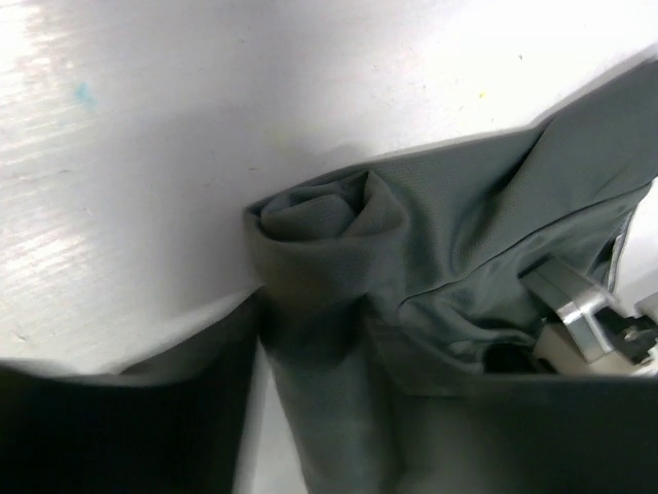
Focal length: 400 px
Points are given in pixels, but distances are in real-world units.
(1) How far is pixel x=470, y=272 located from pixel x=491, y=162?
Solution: 54 millimeters.
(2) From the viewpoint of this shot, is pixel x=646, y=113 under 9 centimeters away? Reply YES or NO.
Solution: NO.
